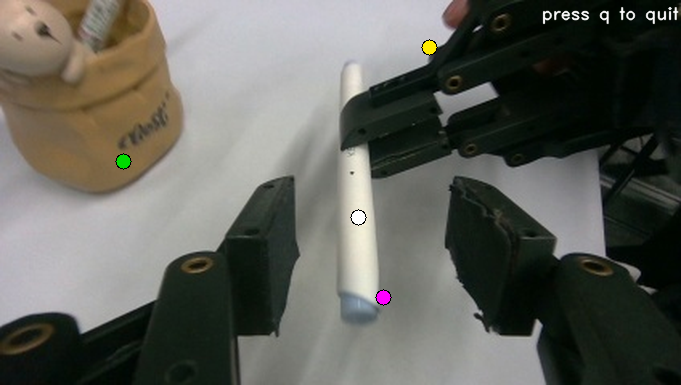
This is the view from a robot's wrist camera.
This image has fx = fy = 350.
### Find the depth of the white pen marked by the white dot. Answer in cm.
about 11.3 centimeters

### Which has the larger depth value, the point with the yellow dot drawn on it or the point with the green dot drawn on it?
the point with the yellow dot drawn on it

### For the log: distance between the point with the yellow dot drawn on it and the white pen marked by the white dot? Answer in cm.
about 27.3 centimeters

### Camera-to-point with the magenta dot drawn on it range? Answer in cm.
about 18.7 centimeters

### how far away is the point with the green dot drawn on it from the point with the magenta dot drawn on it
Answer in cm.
about 15.4 centimeters

